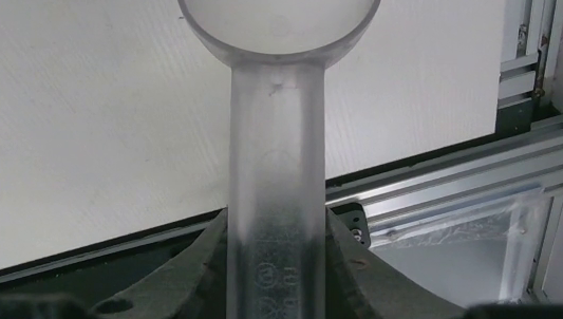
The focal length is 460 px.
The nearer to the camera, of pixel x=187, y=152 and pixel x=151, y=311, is pixel x=151, y=311.
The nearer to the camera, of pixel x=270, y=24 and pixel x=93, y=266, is pixel x=270, y=24.
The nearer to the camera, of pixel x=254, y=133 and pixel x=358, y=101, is pixel x=254, y=133.
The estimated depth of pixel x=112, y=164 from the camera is 15 inches.
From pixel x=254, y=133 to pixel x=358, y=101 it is 10 inches.
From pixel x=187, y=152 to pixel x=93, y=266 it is 7 inches.
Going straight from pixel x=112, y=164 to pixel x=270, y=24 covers 12 inches.
